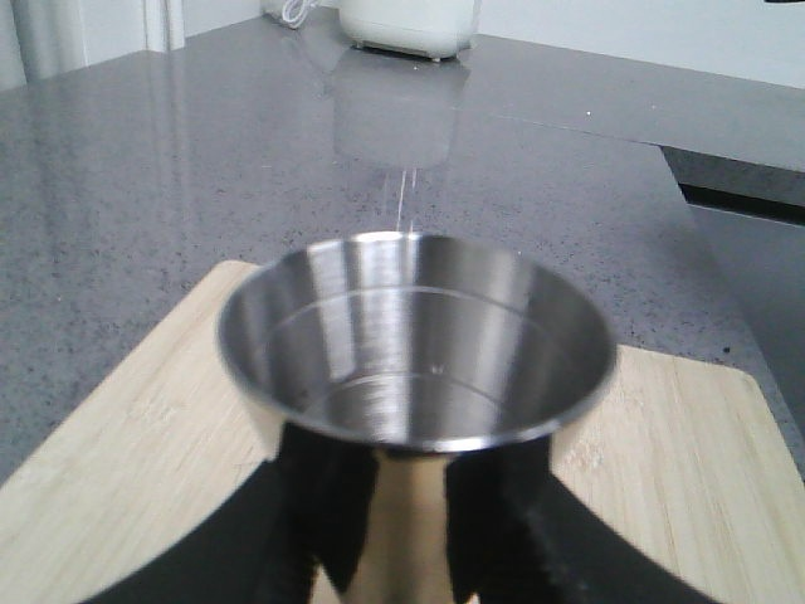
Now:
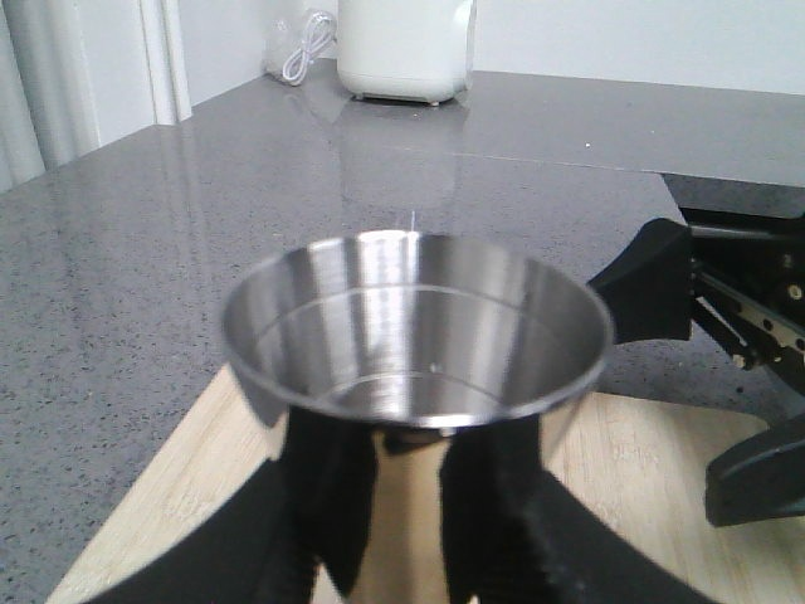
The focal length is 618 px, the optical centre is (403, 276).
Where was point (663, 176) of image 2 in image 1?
[662, 149]
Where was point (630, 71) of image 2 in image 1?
[636, 48]
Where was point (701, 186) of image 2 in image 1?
[698, 163]
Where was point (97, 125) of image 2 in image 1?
[85, 44]
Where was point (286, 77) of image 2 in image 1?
[285, 19]
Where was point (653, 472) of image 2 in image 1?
[638, 416]
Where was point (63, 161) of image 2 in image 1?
[46, 75]
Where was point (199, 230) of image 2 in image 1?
[184, 155]
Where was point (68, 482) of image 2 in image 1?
[29, 382]
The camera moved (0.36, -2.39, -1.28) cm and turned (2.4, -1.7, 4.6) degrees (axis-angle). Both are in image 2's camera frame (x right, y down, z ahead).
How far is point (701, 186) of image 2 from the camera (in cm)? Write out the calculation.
In image 1: (698, 163)
Lens distortion: small
Corrected for the turn = (698, 163) rotated by (-2.4, 1.7, -4.6) degrees = (709, 164)
Disparity in y = 164 - 186 = -22 px
Pixels from centre = 164 - 276 = -112 px
Depth = (focal length * move down - pixels from centre * move ahead) / disparity = (618 * (-2.39) - (-112) * (-1.28)) / (-22) = (-1477.02 - 143.36) / (-22) = -1620.38 / (-22) = 73.7 cm
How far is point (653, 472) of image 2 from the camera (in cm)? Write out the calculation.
In image 1: (638, 416)
Lens distortion: small
Corrected for the turn = (638, 416) rotated by (-2.4, 1.7, -4.6) degrees = (673, 425)
Disparity in y = 425 - 472 = -47 px
Pixels from centre = 425 - 276 = 149 px
Depth = (focal length * move down - pixels from centre * move ahead) / disparity = (618 * (-2.39) - 149 * (-1.28)) / (-47) = (-1477.02 - (-190.72)) / (-47) = -1286.3 / (-47) = 27.4 cm
